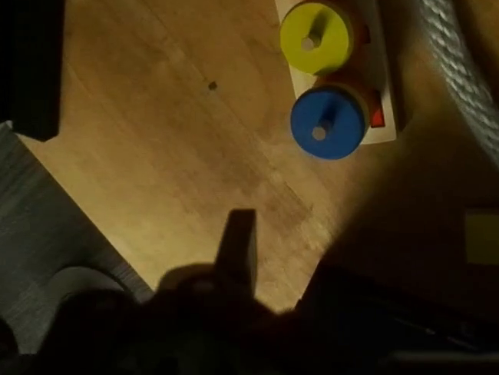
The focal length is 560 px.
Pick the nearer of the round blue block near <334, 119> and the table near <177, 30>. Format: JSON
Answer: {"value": "round blue block"}
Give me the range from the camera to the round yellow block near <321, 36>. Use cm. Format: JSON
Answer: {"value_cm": 27.0}
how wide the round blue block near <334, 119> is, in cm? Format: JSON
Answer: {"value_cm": 3.6}
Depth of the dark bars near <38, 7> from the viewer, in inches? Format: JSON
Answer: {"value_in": 13.5}
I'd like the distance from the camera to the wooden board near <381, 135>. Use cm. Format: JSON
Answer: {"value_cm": 31.2}
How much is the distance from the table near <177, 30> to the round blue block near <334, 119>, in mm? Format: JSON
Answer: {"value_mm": 123}
